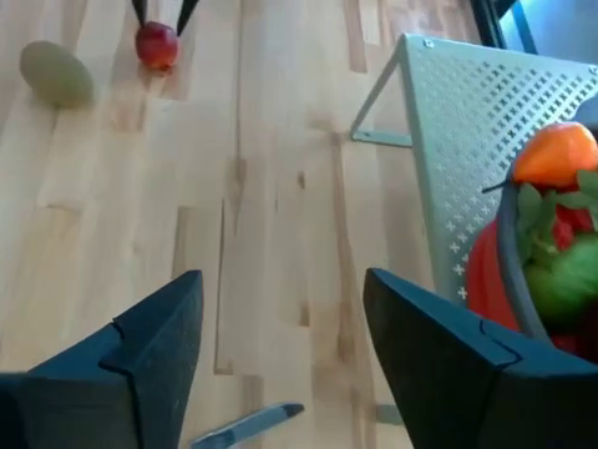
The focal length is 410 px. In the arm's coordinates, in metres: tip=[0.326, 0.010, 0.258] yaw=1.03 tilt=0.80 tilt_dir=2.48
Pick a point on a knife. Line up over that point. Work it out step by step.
Knife: pixel (263, 419)
Where the gripper would land: (228, 373)
Gap right in the picture ≈ 0.031 m
Gap up in the picture ≈ -0.036 m
Picture right, in the arm's axes = (cos(yaw), sin(yaw)) = (cos(1.03), sin(1.03)) = (0.515, 0.857)
Picture up, in the arm's axes = (-sin(yaw), cos(yaw)) = (-0.857, 0.515)
Move = gap right × picture right + gap up × picture up = 0.031 × (0.515, 0.857) + (-0.036) × (-0.857, 0.515) = (0.047, 0.008) m
Goal = tip + move = (0.326, 0.010) + (0.047, 0.008) = (0.373, 0.018) m
Distance to move = √(0.047² + 0.008²) = 0.048 m
Lined up before moving (within 0.02 m)? 0.048 ≥ 0.02, so no
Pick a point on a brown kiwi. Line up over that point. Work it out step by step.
Brown kiwi: pixel (55, 74)
Where the gripper would land: (228, 373)
Gap right in the picture ≈ -0.178 m
Gap up in the picture ≈ 0.262 m
Picture right, in the arm's axes = (cos(yaw), sin(yaw)) = (cos(1.03), sin(1.03)) = (0.515, 0.857)
Picture up, in the arm's axes = (-sin(yaw), cos(yaw)) = (-0.857, 0.515)
Move = gap right × picture right + gap up × picture up = -0.178 × (0.515, 0.857) + 0.262 × (-0.857, 0.515) = (-0.316, -0.018) m
Goal = tip + move = (0.326, 0.010) + (-0.316, -0.018) = (0.010, -0.008) m
Distance to move = √((-0.316)² + (-0.018)²) = 0.317 m
Lined up before moving (within 0.02 m)? 0.317 ≥ 0.02, so no
